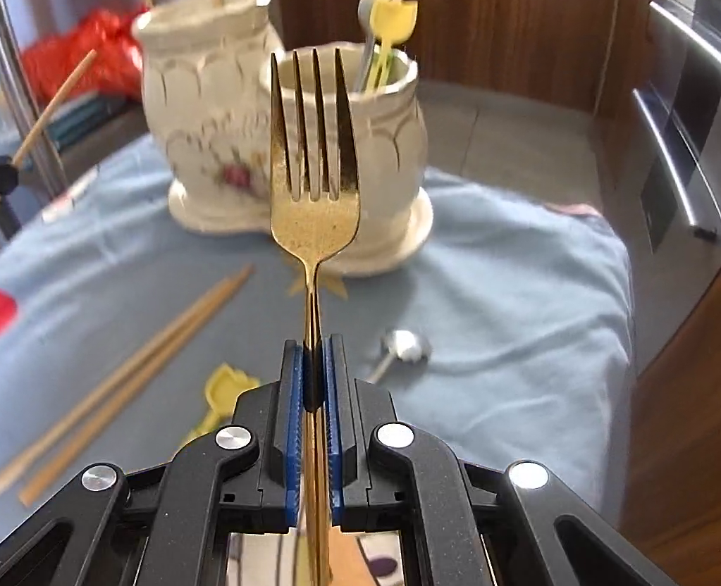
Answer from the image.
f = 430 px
Question: Can you see the yellow utensil?
Answer: Yes

